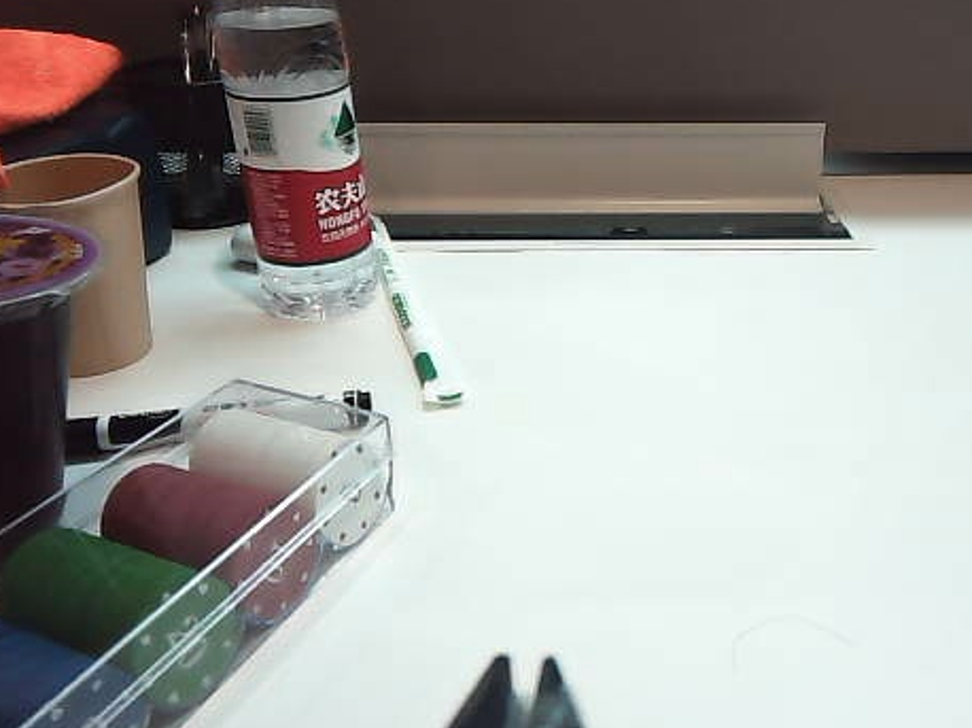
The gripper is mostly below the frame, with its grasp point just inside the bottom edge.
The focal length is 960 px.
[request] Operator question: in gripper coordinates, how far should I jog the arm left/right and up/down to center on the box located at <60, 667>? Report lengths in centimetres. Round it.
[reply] left 14, then down 13
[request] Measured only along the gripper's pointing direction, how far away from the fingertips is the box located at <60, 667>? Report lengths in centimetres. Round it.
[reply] 12
